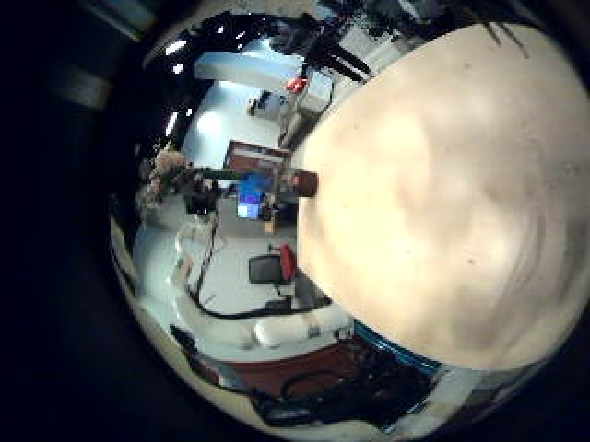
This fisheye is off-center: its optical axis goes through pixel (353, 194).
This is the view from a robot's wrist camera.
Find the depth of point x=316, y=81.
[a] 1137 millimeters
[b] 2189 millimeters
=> b
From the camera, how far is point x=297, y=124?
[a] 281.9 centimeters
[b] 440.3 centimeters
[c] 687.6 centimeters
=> a
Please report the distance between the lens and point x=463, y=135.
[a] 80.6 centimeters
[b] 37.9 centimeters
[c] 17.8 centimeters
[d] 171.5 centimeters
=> c
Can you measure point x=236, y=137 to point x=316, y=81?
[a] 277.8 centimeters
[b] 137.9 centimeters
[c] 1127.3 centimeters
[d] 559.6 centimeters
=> a
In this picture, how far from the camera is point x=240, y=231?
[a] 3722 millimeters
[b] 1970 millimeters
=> b
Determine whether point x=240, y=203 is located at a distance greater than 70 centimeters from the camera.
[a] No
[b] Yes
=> b
